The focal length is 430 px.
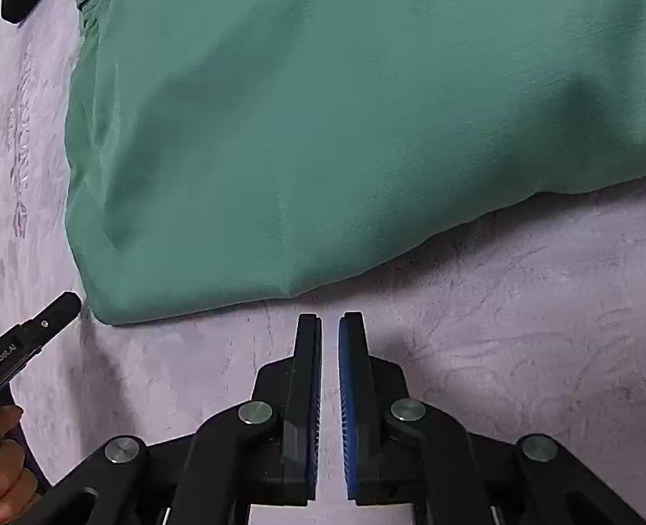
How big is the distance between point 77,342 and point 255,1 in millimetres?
295

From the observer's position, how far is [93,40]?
24.9 centimetres

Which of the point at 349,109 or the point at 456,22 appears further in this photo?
the point at 349,109

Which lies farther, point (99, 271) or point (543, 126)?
point (99, 271)

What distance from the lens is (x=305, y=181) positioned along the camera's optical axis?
133mm

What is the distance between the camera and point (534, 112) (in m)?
0.08

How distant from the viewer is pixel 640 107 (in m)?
0.07

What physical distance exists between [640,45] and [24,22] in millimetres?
651

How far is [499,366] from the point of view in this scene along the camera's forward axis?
0.12 meters

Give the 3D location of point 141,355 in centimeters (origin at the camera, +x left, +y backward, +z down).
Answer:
(11.0, -24.2, 5.8)

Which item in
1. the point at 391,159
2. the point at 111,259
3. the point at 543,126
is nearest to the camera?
the point at 543,126

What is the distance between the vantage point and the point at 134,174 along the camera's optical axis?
0.19 m

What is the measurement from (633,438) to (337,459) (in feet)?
0.37

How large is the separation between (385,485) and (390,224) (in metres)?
0.07

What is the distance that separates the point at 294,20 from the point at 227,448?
0.417 feet

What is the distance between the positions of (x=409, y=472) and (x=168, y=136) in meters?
0.17

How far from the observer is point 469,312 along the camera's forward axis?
0.13 m

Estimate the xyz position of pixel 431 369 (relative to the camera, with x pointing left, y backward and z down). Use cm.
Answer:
(-3.6, -13.9, 3.7)

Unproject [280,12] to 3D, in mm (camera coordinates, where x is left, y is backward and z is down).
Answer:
(15, -129, -86)

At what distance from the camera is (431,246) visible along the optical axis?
0.14 m

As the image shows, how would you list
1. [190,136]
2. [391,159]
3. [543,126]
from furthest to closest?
[190,136]
[391,159]
[543,126]

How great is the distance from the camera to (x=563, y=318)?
11.1 centimetres

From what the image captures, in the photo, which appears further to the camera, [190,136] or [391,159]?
[190,136]
